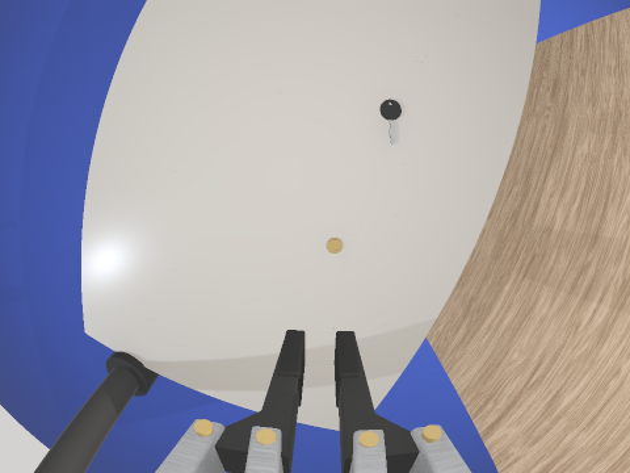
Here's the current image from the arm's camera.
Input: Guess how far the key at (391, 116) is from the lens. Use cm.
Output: 26.8 cm
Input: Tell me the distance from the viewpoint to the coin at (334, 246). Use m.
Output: 0.307 m
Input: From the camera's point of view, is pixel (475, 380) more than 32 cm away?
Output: Yes
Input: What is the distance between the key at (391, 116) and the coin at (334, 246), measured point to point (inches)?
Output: 6.1 in
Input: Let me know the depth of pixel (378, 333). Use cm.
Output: 34.0 cm
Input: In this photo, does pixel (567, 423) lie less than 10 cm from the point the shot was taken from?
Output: No
